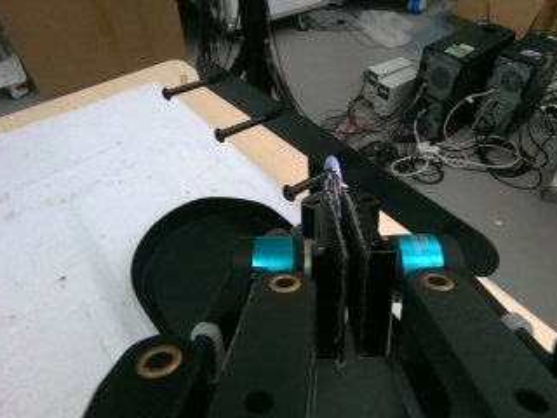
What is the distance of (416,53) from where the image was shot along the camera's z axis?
207.9 centimetres

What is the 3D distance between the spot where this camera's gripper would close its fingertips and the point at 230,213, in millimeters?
316

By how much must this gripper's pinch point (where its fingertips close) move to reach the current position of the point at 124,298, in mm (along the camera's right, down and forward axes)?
(-160, 79, 253)

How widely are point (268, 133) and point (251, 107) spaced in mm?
298

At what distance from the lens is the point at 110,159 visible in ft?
1.663

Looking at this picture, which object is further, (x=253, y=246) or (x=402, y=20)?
(x=402, y=20)

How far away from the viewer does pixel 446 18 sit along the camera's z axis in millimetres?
2393

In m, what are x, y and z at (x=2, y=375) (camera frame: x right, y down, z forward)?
(-0.226, 0.137, 0.321)

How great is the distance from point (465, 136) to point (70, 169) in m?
1.527

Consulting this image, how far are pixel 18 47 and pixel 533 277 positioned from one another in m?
2.199

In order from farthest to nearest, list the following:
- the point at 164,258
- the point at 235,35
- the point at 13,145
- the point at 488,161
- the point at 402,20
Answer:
1. the point at 402,20
2. the point at 235,35
3. the point at 488,161
4. the point at 13,145
5. the point at 164,258

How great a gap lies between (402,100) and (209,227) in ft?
4.754

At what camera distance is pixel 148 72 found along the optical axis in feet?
2.269

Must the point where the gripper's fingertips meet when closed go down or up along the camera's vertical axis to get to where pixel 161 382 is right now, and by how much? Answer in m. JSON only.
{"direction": "down", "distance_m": 0.017}

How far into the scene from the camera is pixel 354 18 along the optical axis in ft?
8.117

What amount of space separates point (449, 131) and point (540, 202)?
0.443m

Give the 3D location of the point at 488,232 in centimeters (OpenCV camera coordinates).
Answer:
(71.6, 8.0, 125.3)

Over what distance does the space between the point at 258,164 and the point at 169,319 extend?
9.16 inches

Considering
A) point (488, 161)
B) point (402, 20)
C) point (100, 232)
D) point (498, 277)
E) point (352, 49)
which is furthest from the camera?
point (402, 20)

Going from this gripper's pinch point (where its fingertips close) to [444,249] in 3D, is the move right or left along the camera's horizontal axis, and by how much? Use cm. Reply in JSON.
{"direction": "right", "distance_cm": 2.2}

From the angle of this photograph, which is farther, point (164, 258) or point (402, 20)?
point (402, 20)

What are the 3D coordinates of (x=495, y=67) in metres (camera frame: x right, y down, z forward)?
(0.834, -0.547, 1.408)

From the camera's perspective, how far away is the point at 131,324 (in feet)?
1.137

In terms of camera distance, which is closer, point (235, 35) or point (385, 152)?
point (385, 152)

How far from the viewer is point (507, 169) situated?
56.84 inches

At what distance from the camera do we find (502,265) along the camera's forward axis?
116.8 cm

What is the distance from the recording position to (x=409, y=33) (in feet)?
7.381
